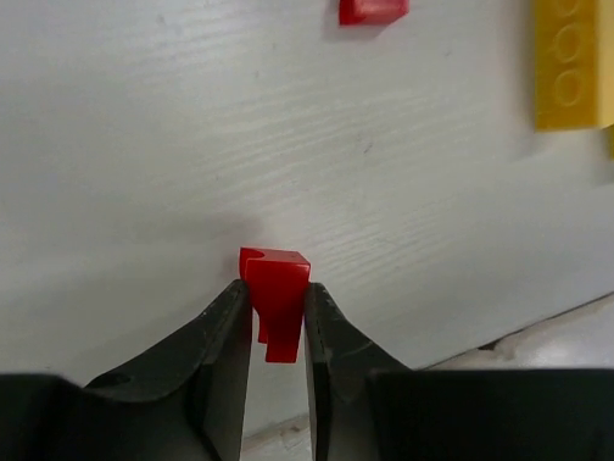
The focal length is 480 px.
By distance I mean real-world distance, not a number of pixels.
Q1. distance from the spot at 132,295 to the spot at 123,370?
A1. The straight-line distance between the spot at 132,295 and the spot at 123,370 is 8.7cm.

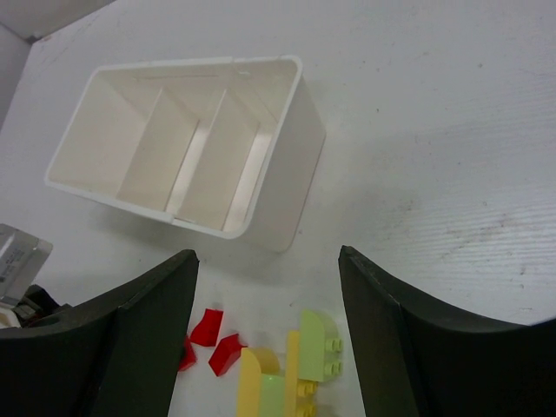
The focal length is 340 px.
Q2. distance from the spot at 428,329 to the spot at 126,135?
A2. The straight-line distance between the spot at 428,329 and the spot at 126,135 is 42.3cm.

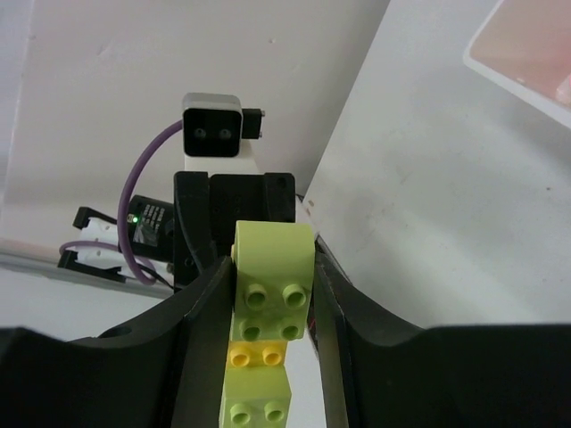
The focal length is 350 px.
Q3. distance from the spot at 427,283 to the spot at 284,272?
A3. The straight-line distance between the spot at 427,283 and the spot at 284,272 is 28.0cm.

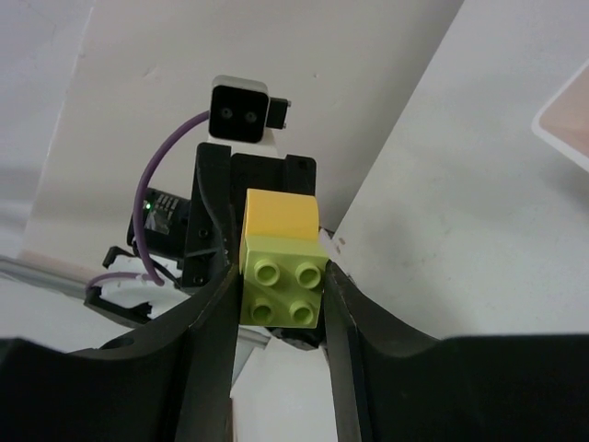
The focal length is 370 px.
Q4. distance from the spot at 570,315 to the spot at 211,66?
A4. The straight-line distance between the spot at 570,315 and the spot at 211,66 is 62.6cm.

